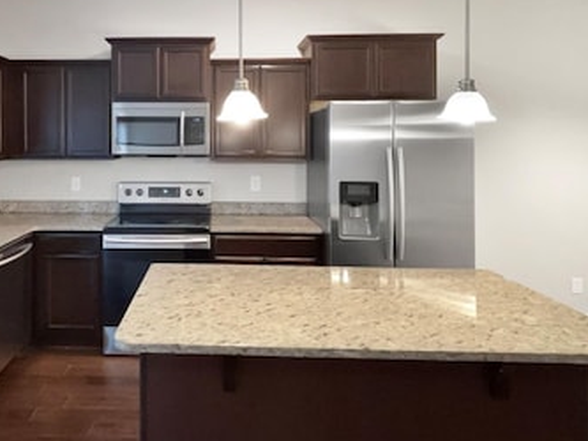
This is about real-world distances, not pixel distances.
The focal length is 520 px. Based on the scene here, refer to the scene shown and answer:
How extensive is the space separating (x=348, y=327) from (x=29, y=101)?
11.3 ft

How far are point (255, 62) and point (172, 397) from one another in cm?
289

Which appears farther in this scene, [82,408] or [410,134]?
[410,134]

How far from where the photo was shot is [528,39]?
4626mm

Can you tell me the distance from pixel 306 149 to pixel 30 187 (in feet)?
7.79

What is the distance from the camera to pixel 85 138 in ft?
13.1

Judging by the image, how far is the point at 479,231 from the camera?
478cm

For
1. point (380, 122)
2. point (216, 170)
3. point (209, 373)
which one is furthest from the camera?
point (216, 170)

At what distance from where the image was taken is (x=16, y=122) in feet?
12.8

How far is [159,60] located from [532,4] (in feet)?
10.1

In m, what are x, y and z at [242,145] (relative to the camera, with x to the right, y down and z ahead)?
(-0.43, -0.61, 4.17)

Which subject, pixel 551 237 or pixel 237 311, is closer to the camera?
pixel 237 311

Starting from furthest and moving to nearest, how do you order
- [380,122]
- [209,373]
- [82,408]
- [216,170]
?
[216,170]
[380,122]
[82,408]
[209,373]

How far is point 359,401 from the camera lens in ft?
6.35

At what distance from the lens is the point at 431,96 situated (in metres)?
4.12

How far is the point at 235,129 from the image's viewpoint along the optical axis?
4.15 m

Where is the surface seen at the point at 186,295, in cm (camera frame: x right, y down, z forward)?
(-43, 29, 203)

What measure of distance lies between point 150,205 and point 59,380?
1547 millimetres

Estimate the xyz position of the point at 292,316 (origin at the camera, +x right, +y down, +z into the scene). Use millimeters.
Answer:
(-20, 318, 1830)

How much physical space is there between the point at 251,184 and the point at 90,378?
200 cm

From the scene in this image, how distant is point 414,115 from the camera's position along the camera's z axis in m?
3.73

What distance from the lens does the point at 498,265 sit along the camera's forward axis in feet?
15.8
